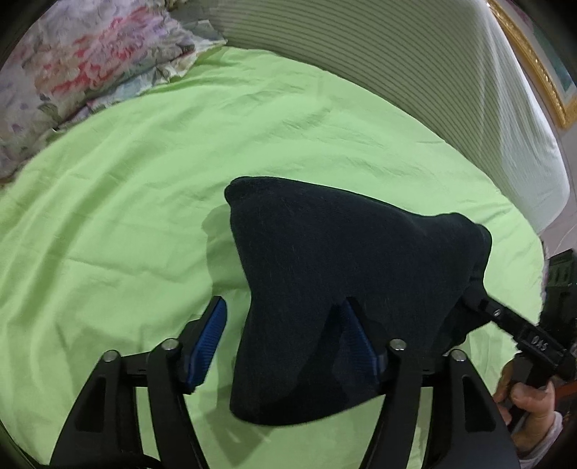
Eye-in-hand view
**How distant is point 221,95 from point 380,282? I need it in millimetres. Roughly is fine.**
About 272 millimeters.

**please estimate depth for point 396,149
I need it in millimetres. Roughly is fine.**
About 288 millimeters.

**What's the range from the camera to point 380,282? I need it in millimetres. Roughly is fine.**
About 128 millimeters.

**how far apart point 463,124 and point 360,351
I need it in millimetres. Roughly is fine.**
About 424 millimeters.

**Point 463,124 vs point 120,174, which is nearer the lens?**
Point 120,174.

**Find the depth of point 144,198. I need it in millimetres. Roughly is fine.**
About 164 millimeters.

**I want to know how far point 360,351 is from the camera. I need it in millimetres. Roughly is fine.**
About 81 millimeters.

